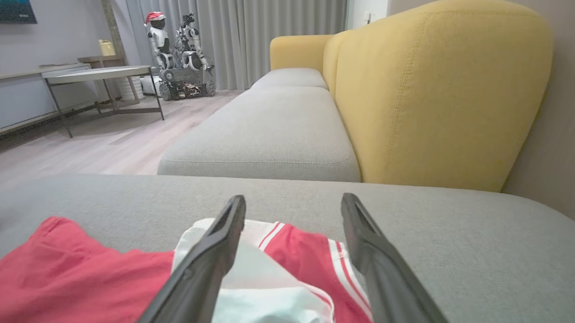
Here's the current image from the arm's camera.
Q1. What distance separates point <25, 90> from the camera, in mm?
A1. about 1843 millimeters

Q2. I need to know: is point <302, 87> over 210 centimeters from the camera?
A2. no

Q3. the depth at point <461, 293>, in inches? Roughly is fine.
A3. about 9 inches

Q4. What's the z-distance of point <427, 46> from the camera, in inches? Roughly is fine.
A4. about 18 inches

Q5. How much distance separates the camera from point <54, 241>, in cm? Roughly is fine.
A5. about 29 centimeters

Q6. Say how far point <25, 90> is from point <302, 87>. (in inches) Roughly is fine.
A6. about 86 inches

